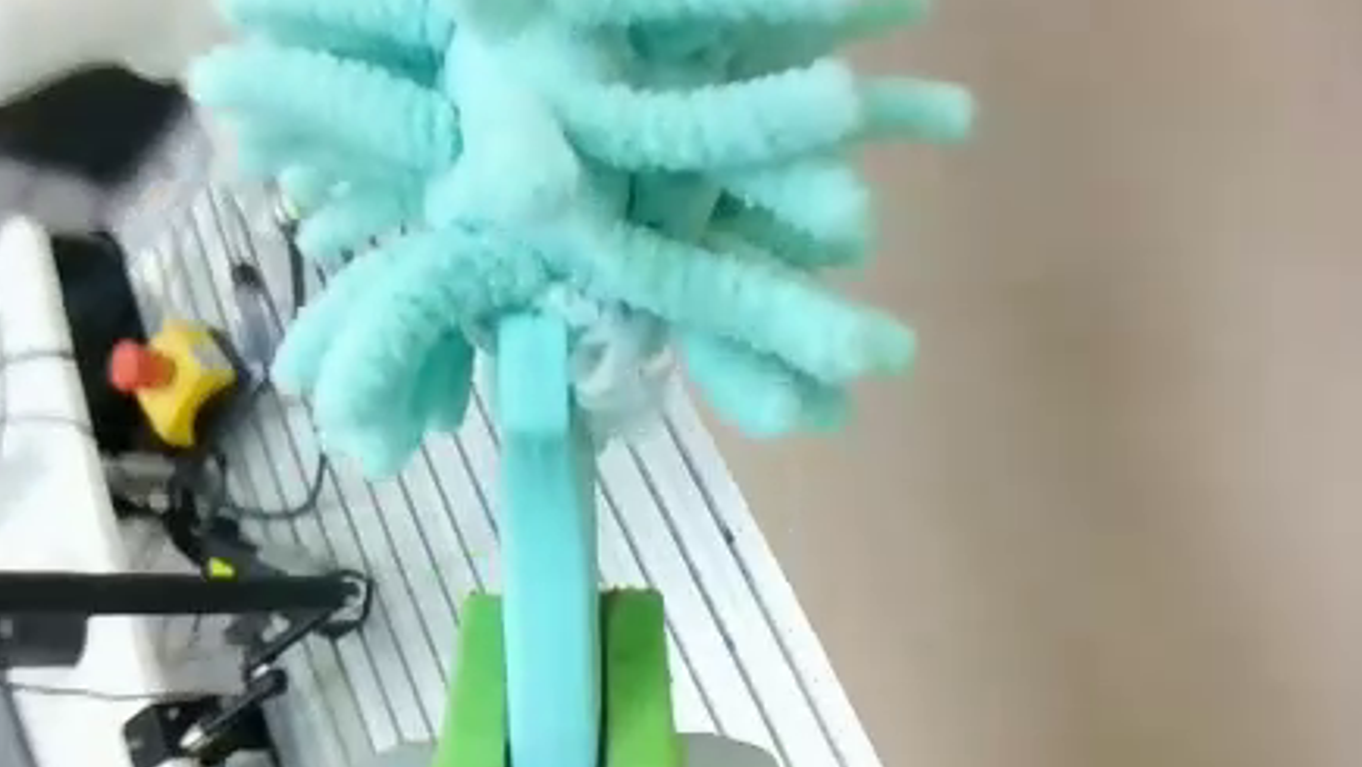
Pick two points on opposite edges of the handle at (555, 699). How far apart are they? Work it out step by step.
Actual span: about 1.0 cm
Endpoints: (504, 702), (604, 697)
Span in pixels = sqrt((604 - 504)^2 + (702 - 697)^2) = 100 px
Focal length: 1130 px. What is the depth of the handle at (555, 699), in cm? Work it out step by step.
Depth = focal length * actual span / span in pixels = 1130 * 1.0 / 100 = 11.3 cm
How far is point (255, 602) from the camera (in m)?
0.628
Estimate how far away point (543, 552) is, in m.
0.110
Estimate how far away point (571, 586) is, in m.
0.110
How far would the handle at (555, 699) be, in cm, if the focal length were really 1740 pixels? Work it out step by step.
Depth = focal length * actual span / span in pixels = 1740 * 1.0 / 100 = 17.4 cm
